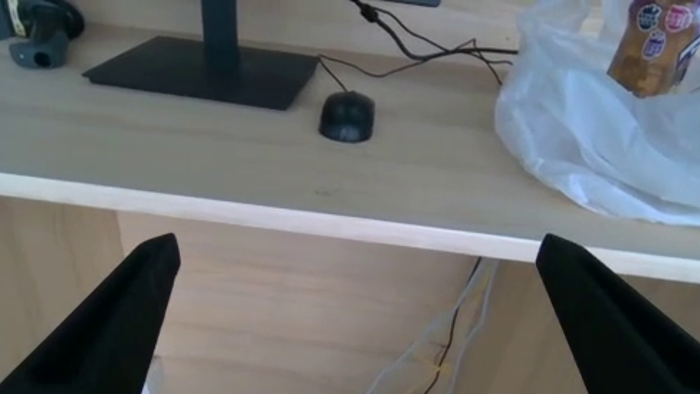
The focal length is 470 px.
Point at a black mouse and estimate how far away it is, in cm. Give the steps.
Location: (348, 112)
Endpoints: (323, 113), (374, 120)
Apparent span = √((374 − 323)² + (120 − 113)²) = 51 px
Real span ≈ 4.8 cm
Distance from the camera = focal length × real span / apparent span = 470 × 4.8 / 51 = 44.2 cm
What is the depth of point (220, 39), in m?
0.54
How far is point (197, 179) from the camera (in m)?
0.34
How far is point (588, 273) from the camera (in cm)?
11.2
